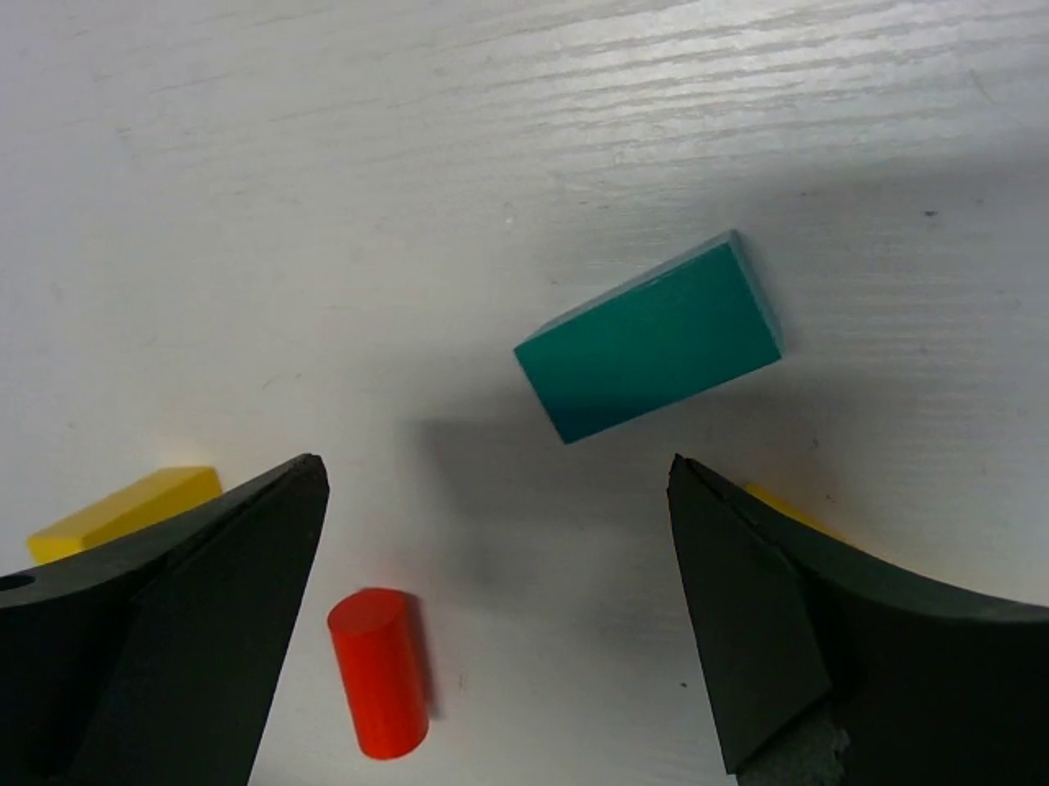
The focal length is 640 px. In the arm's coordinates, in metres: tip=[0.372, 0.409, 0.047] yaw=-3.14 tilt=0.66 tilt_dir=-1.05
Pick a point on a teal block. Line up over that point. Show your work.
Teal block: pixel (682, 328)
Spot straight below the gripper: (537, 435)
Offset right in the image ≈ 0.038 m
Offset up in the image ≈ 0.037 m
Image right, in the arm's axes = (cos(yaw), sin(yaw)) = (cos(-3.14), sin(-3.14)) = (-1.000, -0.002)
Image up, in the arm's axes = (-sin(yaw), cos(yaw)) = (0.002, -1.000)
Move = offset right × image right + offset up × image up = 0.038 × (-1.000, -0.002) + 0.037 × (0.002, -1.000) = (-0.038, -0.037) m
Target = tip + move = (0.372, 0.409) + (-0.038, -0.037) = (0.334, 0.372) m
Distance to move = √((-0.038)² + (-0.037)²) = 0.053 m
Lined up before the move (within 0.02 m)? 0.053 ≥ 0.02, so no
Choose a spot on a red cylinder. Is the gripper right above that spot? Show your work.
Red cylinder: pixel (372, 631)
Spot straight below the gripper: (537, 435)
Offset right in the image ≈ -0.046 m
Offset up in the image ≈ -0.065 m
Image right, in the arm's axes = (cos(yaw), sin(yaw)) = (cos(-3.14), sin(-3.14)) = (-1.000, -0.002)
Image up, in the arm's axes = (-sin(yaw), cos(yaw)) = (0.002, -1.000)
Move = offset right × image right + offset up × image up = -0.046 × (-1.000, -0.002) + (-0.065) × (0.002, -1.000) = (0.046, 0.065) m
Target = tip + move = (0.372, 0.409) + (0.046, 0.065) = (0.418, 0.474) m
Distance to move = √(0.046² + 0.065²) = 0.080 m
Lined up (within 0.02 m)? 0.080 ≥ 0.02, so no
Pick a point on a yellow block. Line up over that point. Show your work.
Yellow block: pixel (172, 490)
Spot straight below the gripper: (537, 435)
Offset right in the image ≈ -0.117 m
Offset up in the image ≈ -0.030 m
Image right, in the arm's axes = (cos(yaw), sin(yaw)) = (cos(-3.14), sin(-3.14)) = (-1.000, -0.002)
Image up, in the arm's axes = (-sin(yaw), cos(yaw)) = (0.002, -1.000)
Move = offset right × image right + offset up × image up = -0.117 × (-1.000, -0.002) + (-0.030) × (0.002, -1.000) = (0.117, 0.030) m
Target = tip + move = (0.372, 0.409) + (0.117, 0.030) = (0.489, 0.439) m
Distance to move = √(0.117² + 0.030²) = 0.121 m
Lined up before the move (within 0.02 m)? 0.121 ≥ 0.02, so no
